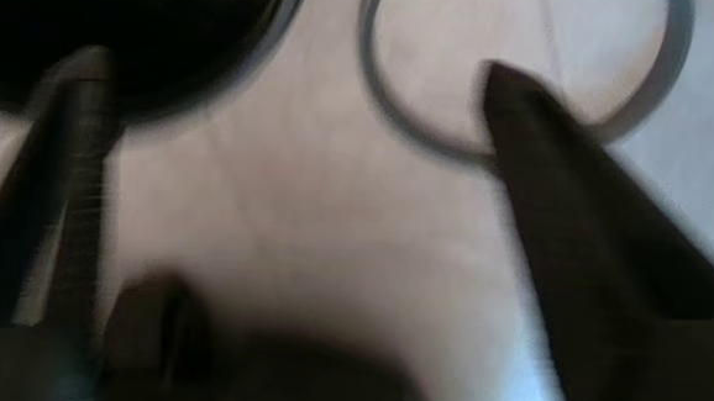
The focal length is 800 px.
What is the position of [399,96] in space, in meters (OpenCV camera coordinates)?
(0.033, -0.090, 0.687)

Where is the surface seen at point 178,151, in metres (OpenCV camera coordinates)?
(-0.169, -0.046, 0.724)

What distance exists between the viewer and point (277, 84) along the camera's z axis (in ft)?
2.232

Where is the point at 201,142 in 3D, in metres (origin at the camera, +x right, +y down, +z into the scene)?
(-0.146, -0.054, 0.718)

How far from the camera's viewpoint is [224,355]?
88.4cm

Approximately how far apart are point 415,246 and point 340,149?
0.438 feet

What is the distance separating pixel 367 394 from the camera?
32.70 inches

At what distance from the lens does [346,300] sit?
83.8cm

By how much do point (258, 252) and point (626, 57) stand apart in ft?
1.255

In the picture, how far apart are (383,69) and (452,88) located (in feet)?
0.201

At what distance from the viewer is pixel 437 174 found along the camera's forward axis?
29.10 inches

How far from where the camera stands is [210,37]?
1.386ft

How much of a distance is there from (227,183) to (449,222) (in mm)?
212

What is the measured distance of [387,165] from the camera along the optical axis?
28.85 inches

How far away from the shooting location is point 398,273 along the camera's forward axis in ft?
2.668

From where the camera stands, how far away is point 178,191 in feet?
2.469

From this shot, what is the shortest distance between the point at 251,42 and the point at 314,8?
0.878 feet
